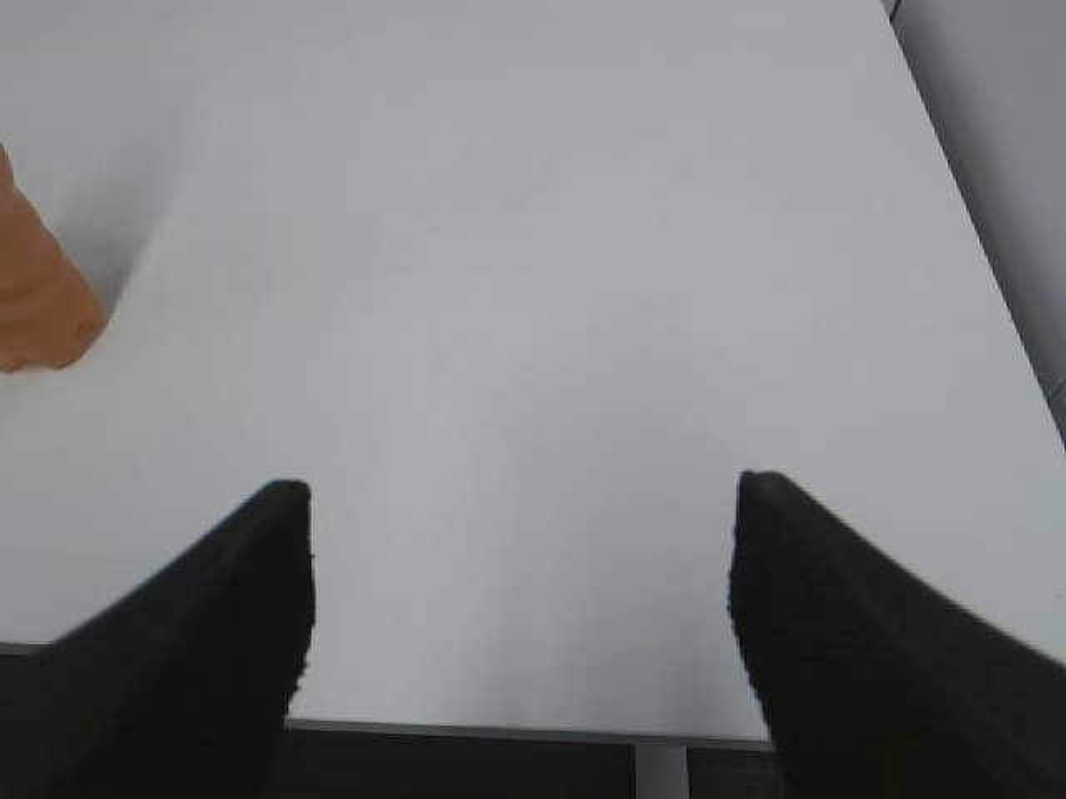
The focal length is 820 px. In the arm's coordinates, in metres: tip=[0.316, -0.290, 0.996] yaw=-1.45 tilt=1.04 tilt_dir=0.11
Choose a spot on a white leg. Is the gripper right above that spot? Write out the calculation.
White leg: at (660, 764)
Where the gripper would land: (512, 792)
Error right in the picture ≈ 0.060 m
Error up in the picture ≈ 0.012 m
Picture right, in the arm's axes = (cos(yaw), sin(yaw)) = (cos(-1.45), sin(-1.45)) = (0.121, -0.993)
Picture up, in the arm's axes = (-sin(yaw), cos(yaw)) = (0.993, 0.121)
Move = error right × picture right + error up × picture up = 0.060 × (0.121, -0.993) + 0.012 × (0.993, 0.121) = (0.019, -0.058) m
Goal = tip + move = (0.316, -0.290) + (0.019, -0.058) = (0.335, -0.348) m
Distance to move = √(0.019² + (-0.058)²) = 0.061 m
Lined up (within 0.02 m)? 0.061 ≥ 0.02, so no
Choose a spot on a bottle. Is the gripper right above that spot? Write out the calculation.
Bottle: at (50, 308)
Where the gripper would land: (512, 792)
Error right in the picture ≈ -0.225 m
Error up in the picture ≈ 0.214 m
Picture right, in the arm's axes = (cos(yaw), sin(yaw)) = (cos(-1.45), sin(-1.45)) = (0.121, -0.993)
Picture up, in the arm's axes = (-sin(yaw), cos(yaw)) = (0.993, 0.121)
Move = error right × picture right + error up × picture up = -0.225 × (0.121, -0.993) + 0.214 × (0.993, 0.121) = (0.185, 0.249) m
Goal = tip + move = (0.316, -0.290) + (0.185, 0.249) = (0.501, -0.041) m
Distance to move = √(0.185² + 0.249²) = 0.310 m
Lined up (within 0.02 m)? 0.310 ≥ 0.02, so no
